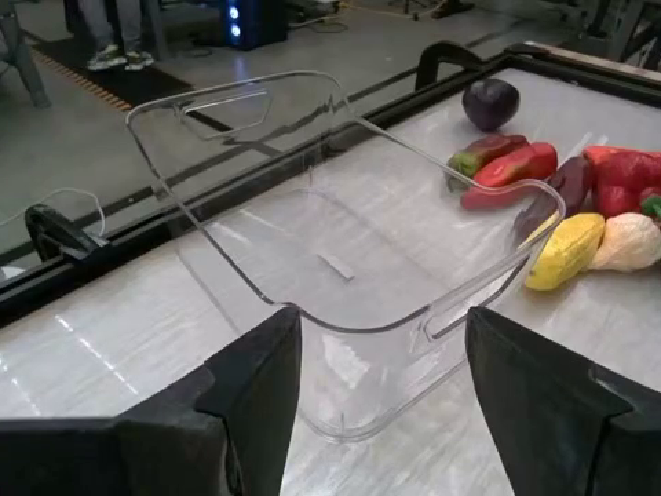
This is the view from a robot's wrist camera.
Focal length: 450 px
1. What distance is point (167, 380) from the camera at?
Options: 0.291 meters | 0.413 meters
0.291 meters
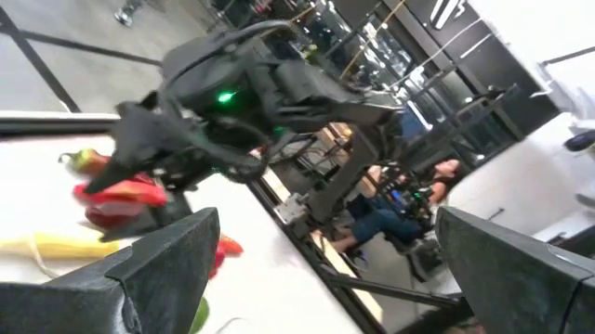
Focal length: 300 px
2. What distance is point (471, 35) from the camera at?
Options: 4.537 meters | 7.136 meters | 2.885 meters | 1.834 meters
4.537 meters
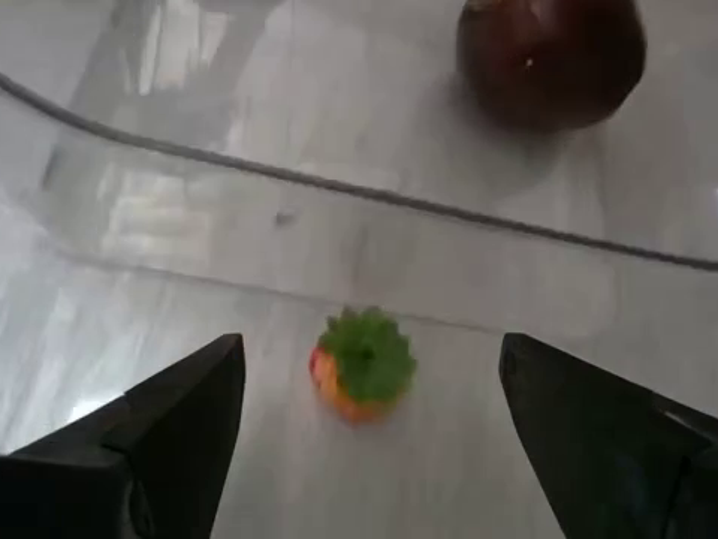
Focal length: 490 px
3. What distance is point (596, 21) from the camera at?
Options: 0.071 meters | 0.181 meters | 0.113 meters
0.181 meters
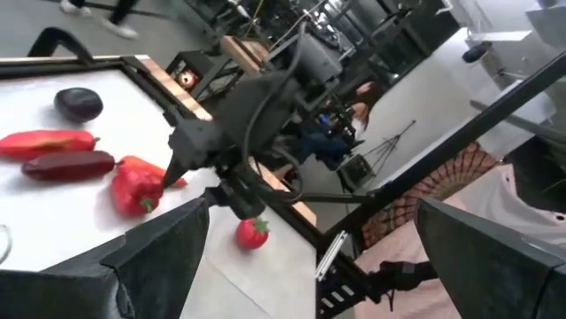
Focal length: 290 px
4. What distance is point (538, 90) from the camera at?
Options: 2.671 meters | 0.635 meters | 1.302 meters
0.635 meters
